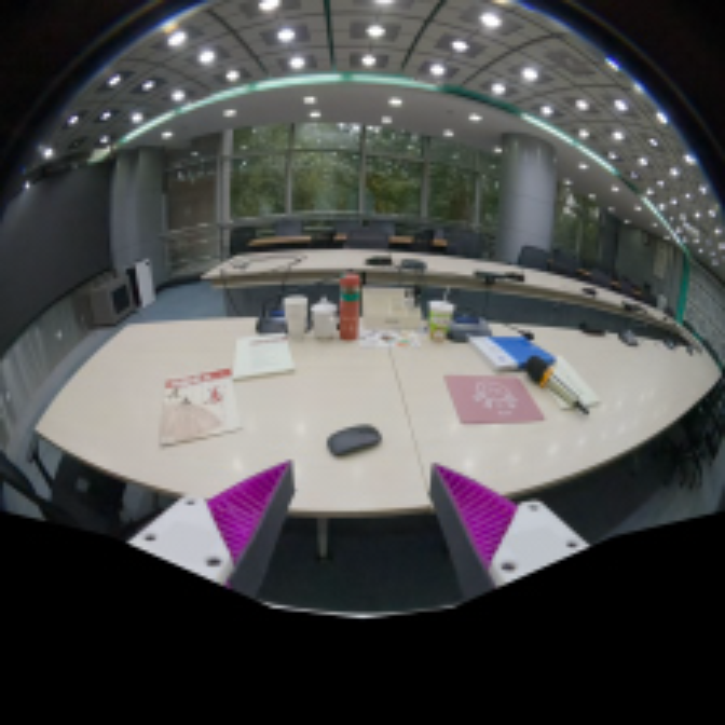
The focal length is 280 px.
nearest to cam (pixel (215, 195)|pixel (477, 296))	Pixel (477, 296)
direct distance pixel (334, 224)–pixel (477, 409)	5.0 metres
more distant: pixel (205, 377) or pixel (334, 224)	Pixel (334, 224)
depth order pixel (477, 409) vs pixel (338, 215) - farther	Pixel (338, 215)
